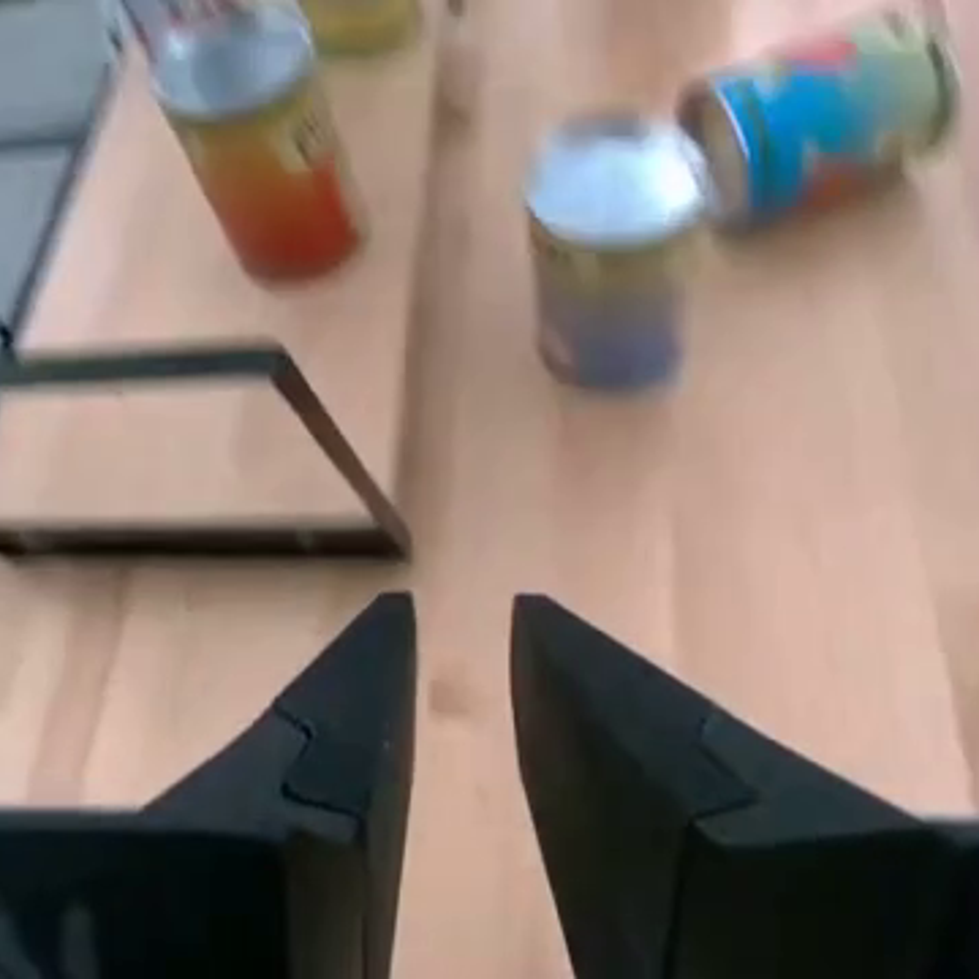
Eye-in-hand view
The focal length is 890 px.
Prompt: Along the image's horizontal, which way should someone push the blue can @ x=809, y=121 to move it toward the orange-labelled can @ x=235, y=77, right or left?
Response: left

Prompt: If this image were projected onto a thin screen and watched from behind the screen, would the silver-topped can @ x=615, y=180 appear to the left or right of the orange-labelled can @ x=235, y=77?
Response: left

Prompt: After a 180-degree roll of the camera about its lens axis, is the blue can @ x=809, y=121 pictured to the right or left of the silver-topped can @ x=615, y=180?
Response: left

